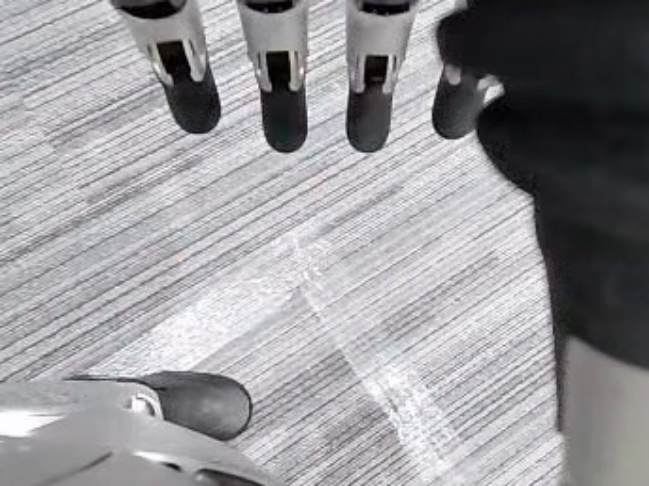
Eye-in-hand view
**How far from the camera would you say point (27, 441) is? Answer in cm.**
21.5 cm

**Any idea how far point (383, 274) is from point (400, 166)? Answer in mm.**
115 mm

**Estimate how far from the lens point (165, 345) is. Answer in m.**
0.524 m

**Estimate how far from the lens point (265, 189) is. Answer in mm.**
568 mm

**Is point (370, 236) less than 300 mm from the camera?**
Nope

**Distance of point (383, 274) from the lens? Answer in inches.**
22.3 in

